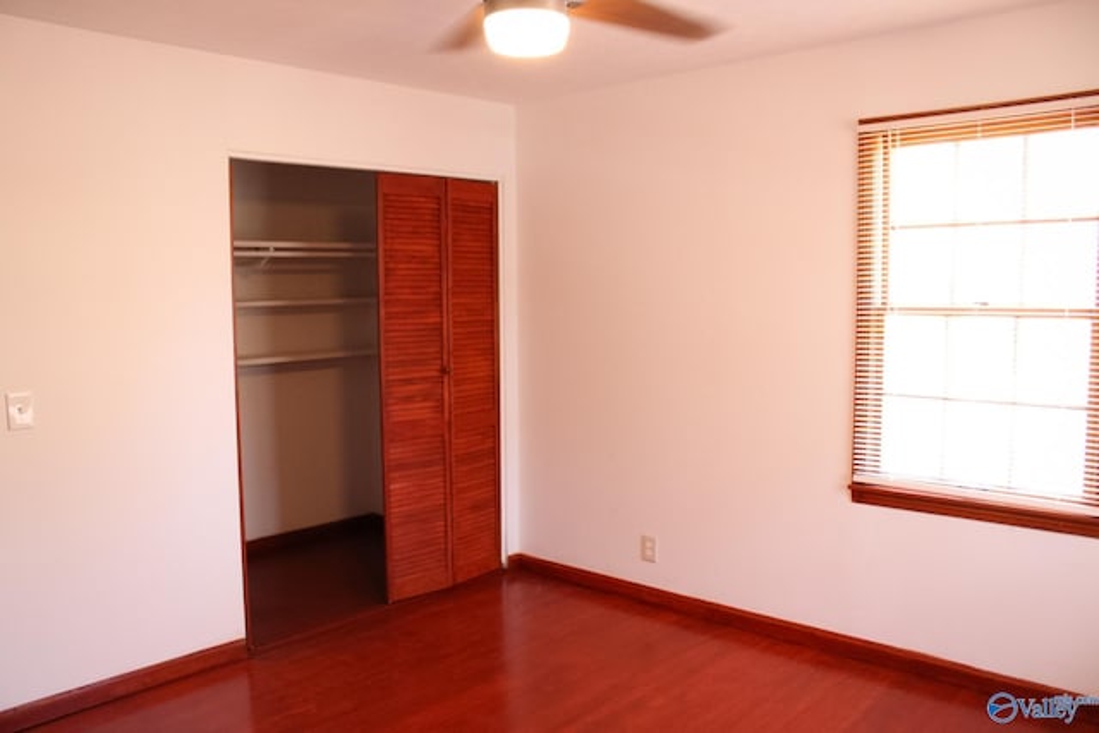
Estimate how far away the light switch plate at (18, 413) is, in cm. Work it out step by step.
Opposite edges: (19, 392), (19, 430)
Actual size ≈ 13.1 cm
Apparent size = 430 - 392 = 38 px
Focal length ≈ 840 px
Distance from the camera = focal length * actual size / apparent size = 840 * 13.1 / 38 = 289.6 cm
